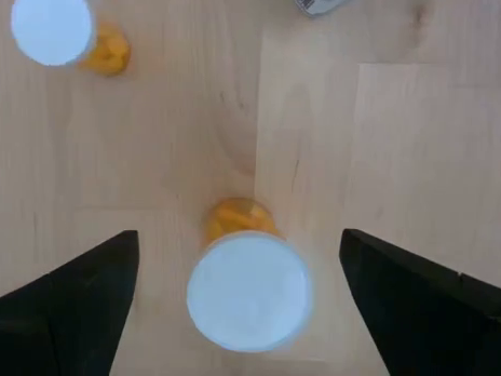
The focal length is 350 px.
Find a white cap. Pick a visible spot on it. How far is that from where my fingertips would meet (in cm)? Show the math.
Where the fingertips would meet: pixel (238, 242), depth ≈ 10.9 cm
White cap: pixel (251, 282), depth ≈ 11.5 cm
Forward = object depth - fingertip depth = 11.5 - 10.9 = 0.6 cm
Right of the fingertips ≈ 0.5 cm
Down from the fingertips ≈ 1.4 cm
Total distance = sqrt(forward^2 + right^2 + down^2) = sqrt(0.6^2 + 0.5^2 + 1.4^2) = 1.6 cm
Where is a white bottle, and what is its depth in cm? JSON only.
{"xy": [315, 7], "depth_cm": 15.0}
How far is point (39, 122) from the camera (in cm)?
17.4
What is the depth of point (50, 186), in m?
0.181
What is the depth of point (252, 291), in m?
0.116
